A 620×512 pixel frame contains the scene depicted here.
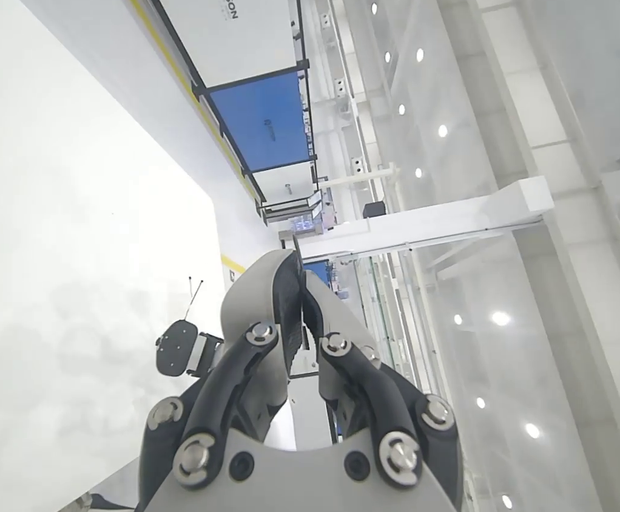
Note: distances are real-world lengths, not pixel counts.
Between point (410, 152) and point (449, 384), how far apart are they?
416.8 cm

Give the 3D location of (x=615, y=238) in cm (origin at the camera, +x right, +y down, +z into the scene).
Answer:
(347.5, -19.4, 326.1)

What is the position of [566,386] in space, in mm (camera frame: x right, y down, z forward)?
(3187, 1632, 3472)

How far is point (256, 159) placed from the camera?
265.1 centimetres

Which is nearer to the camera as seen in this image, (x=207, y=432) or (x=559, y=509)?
(x=207, y=432)

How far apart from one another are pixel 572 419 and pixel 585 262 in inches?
75.54

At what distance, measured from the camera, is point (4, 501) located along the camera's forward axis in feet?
0.71

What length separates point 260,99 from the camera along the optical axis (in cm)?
214.5

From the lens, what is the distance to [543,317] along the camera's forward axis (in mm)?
3696

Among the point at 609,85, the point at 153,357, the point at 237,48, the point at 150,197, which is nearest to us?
the point at 153,357

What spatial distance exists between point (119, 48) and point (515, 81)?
431.4 cm

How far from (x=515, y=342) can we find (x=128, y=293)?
4.82m

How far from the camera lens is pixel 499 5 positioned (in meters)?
3.73

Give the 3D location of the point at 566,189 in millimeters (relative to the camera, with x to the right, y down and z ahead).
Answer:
(3010, -783, 3360)

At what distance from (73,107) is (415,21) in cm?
601.0

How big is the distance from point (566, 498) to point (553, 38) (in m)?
5.59

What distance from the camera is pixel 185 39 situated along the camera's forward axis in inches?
68.30

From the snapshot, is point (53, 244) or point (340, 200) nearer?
point (53, 244)

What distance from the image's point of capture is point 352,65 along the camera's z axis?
531.9 centimetres

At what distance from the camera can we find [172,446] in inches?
2.44

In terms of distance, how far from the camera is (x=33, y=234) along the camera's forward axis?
283 mm

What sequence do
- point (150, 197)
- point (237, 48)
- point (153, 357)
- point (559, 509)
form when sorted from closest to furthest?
point (153, 357), point (150, 197), point (237, 48), point (559, 509)

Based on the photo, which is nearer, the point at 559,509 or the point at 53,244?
the point at 53,244
